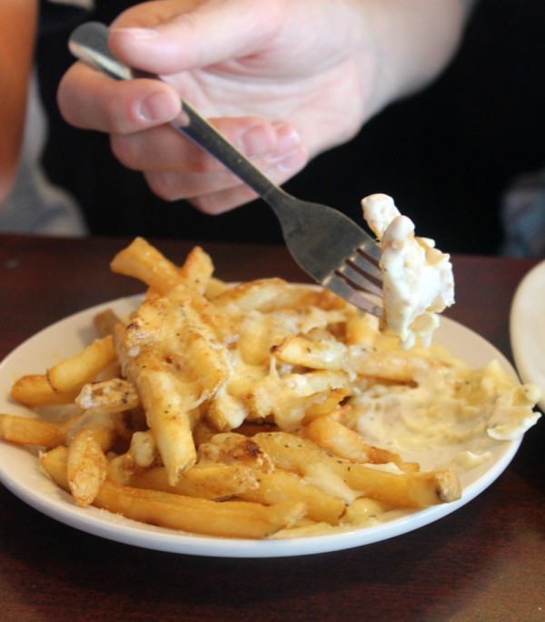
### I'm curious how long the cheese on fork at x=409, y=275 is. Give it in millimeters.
approximately 54 mm

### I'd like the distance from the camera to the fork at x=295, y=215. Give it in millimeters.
approximately 505 mm

